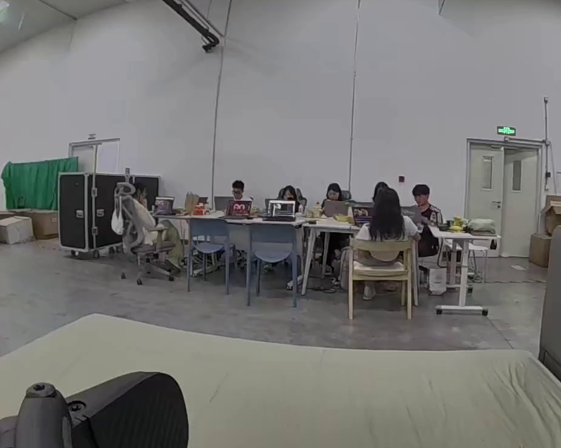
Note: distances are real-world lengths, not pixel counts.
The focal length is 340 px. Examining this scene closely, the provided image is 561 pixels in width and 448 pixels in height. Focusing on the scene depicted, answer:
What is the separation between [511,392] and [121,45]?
9016 millimetres

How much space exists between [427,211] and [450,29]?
397.0 centimetres

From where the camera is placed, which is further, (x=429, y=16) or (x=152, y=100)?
(x=152, y=100)

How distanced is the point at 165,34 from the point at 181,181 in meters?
3.292

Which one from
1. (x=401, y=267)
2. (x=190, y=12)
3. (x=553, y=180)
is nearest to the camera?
(x=401, y=267)

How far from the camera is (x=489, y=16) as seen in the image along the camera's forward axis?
493.1 cm

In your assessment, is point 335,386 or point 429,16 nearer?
point 335,386

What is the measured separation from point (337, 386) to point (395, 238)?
1.890m

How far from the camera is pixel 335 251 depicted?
176.84 inches

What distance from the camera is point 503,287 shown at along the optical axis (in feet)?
11.969

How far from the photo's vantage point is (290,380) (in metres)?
1.057

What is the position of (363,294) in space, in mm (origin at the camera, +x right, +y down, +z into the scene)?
(890, 786, 3683)

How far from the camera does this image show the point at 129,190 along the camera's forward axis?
12.879ft

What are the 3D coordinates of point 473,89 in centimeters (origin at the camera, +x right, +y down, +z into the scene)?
(336.2, -248.1, 518.8)

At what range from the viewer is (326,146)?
5971mm

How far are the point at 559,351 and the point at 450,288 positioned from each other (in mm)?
2958

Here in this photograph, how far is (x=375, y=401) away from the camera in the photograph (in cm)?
89.7

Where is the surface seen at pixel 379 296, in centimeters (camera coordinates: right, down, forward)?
(105.8, 80.2, 361.1)

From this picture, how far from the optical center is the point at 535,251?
4819 mm

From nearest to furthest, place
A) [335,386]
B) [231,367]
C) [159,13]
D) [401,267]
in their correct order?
[335,386] → [231,367] → [401,267] → [159,13]

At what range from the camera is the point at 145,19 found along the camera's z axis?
6.824 metres

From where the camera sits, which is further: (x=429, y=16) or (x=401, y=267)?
(x=429, y=16)

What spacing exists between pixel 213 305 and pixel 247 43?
514.6cm
